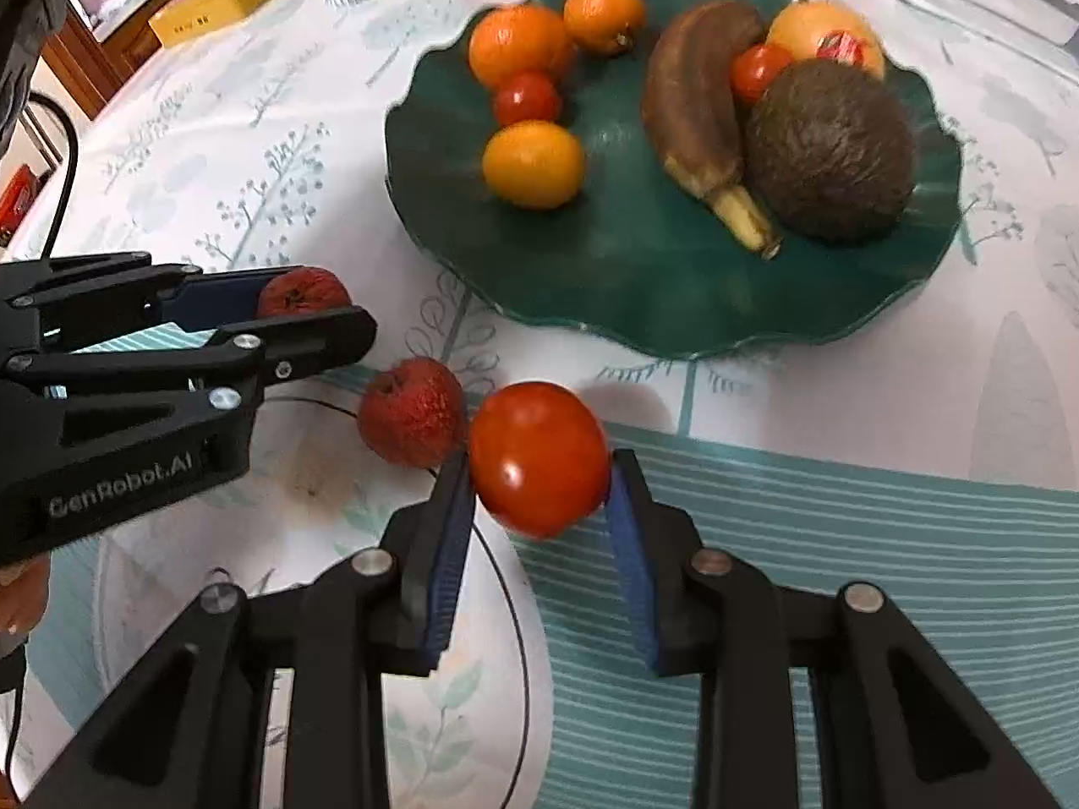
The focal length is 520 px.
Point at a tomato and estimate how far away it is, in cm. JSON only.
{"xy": [534, 443], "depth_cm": 10.9}
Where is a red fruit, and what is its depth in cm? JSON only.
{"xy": [412, 412], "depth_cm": 13.5}
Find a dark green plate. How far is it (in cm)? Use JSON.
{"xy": [632, 264], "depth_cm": 16.9}
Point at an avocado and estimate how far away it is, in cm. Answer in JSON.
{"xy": [830, 150], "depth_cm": 12.4}
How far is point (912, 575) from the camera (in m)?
0.11
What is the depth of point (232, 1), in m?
0.38
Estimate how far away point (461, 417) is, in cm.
14.4
